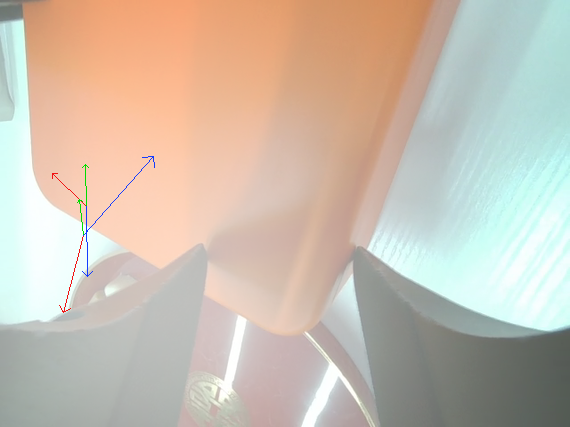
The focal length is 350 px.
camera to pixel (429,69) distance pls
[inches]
5.2 in
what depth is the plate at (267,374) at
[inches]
9.7 in
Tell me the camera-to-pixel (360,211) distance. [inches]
4.7 in
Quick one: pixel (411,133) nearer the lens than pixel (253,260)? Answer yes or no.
no
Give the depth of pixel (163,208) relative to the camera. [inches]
5.9 in
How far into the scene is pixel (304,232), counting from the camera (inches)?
4.8 in
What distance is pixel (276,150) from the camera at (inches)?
4.7 in
